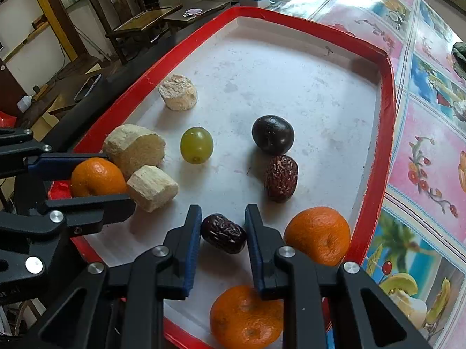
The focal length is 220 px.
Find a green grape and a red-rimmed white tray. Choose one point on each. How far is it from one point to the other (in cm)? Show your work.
Green grape: at (196, 145), depth ≈ 14.0 cm
Red-rimmed white tray: at (386, 124), depth ≈ 12.8 cm
Gap in the image plane ≈ 14.4 cm
Depth gap = 14.0 - 12.8 = 1.2 cm
Distance = √(gap in the image plane² + depth gap²) = √(14.4² + 1.2²) = 14.4 cm
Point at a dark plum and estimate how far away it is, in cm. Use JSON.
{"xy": [272, 134], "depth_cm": 13.5}
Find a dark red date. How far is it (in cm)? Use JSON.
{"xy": [223, 232], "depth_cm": 10.9}
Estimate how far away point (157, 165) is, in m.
0.15
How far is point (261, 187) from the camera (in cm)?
13.8
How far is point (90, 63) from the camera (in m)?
1.28
